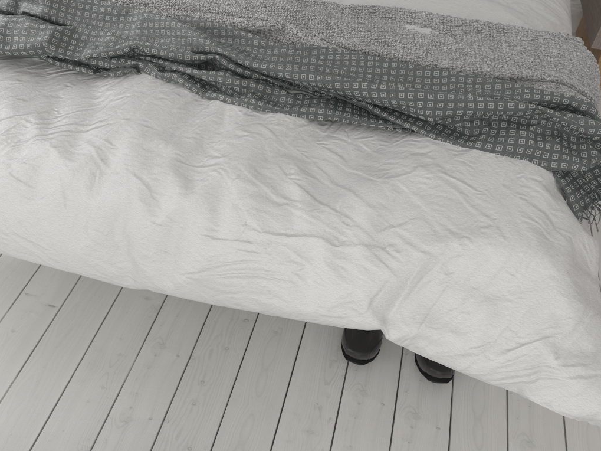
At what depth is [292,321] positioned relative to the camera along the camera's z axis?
1541mm

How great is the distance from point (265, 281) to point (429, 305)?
355mm

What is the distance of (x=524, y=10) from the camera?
5.64 feet

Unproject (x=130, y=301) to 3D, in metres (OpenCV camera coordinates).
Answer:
(-0.51, 0.23, 1.58)

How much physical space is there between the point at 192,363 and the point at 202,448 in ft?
0.76

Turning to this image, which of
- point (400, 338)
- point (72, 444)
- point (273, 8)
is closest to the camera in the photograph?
point (400, 338)

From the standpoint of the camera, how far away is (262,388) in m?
1.41

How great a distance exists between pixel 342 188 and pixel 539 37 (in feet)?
2.66

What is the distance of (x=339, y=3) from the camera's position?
5.36ft

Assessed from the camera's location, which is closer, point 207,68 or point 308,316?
point 308,316

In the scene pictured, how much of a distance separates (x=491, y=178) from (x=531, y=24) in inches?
30.9

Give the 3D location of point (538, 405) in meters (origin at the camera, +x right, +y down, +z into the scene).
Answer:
(0.63, 0.48, 1.39)

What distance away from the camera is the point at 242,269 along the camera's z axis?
1136 mm

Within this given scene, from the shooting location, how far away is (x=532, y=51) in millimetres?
1475

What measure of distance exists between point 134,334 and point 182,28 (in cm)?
87

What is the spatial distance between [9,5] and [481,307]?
1.57m

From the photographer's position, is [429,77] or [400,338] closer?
[400,338]

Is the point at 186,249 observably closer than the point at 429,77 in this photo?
Yes

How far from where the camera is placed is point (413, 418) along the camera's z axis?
136cm

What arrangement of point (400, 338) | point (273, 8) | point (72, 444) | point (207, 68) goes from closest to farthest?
point (400, 338)
point (72, 444)
point (207, 68)
point (273, 8)

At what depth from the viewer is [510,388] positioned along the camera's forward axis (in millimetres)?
1095

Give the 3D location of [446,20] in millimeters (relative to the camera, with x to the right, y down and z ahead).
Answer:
(438, -613, 1565)

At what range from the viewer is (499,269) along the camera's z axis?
1.08 meters
